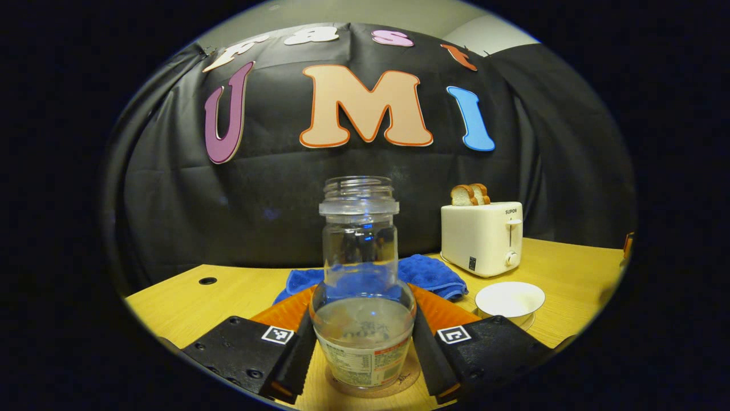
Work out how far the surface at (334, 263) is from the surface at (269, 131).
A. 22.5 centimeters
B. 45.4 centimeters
B.
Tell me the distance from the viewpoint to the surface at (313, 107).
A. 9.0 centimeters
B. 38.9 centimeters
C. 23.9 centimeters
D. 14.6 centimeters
B.
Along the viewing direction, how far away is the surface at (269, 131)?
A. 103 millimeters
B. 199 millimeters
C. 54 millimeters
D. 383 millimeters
D.
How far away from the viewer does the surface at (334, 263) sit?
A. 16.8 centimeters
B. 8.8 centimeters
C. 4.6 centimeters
B.
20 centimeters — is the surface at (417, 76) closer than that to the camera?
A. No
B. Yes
A.
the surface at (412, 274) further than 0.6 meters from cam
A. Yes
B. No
B.
